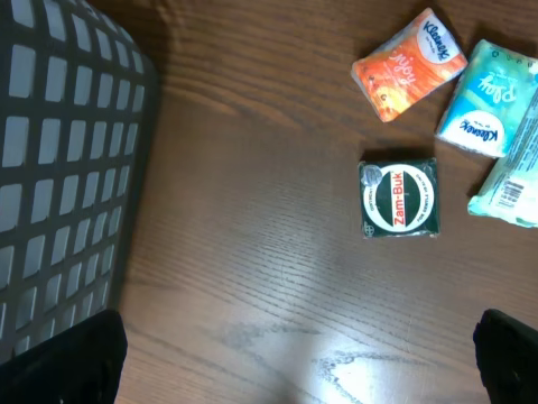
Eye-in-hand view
What's the minimum gripper opening that fits around the square green ointment tin at pixel 399,184?
1) 6.0 centimeters 2) 10.6 centimeters 3) 18.7 centimeters
1)
Please tell me how long the orange Kleenex pack at pixel 419,61 is.
1) 2.1 centimeters 2) 3.9 centimeters 3) 13.9 centimeters 4) 7.4 centimeters
4)
Let me check the distance from the orange Kleenex pack at pixel 419,61 to the square green ointment tin at pixel 399,184.
1) 6.1 centimeters 2) 4.0 centimeters 3) 9.4 centimeters 4) 14.3 centimeters
3)
